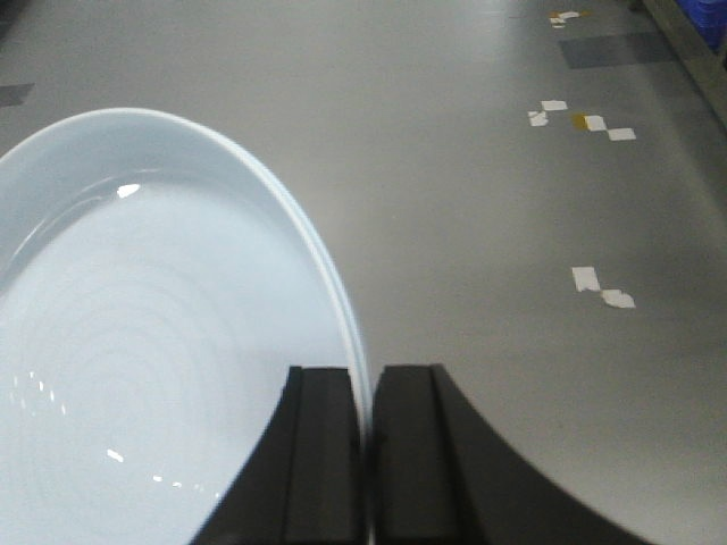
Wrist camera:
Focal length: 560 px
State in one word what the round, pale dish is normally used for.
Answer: Eating
In this picture, how far from the camera is the pale light-blue plate near (x=148, y=341)? No need to be exact.
Answer: Around 16 cm.
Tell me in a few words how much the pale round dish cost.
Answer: Can't tell from the photo.
How much distance separates the camera from pixel (x=165, y=387)? No need to be exact.
Answer: Around 16 cm.
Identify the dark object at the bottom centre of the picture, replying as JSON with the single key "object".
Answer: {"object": "gripper"}
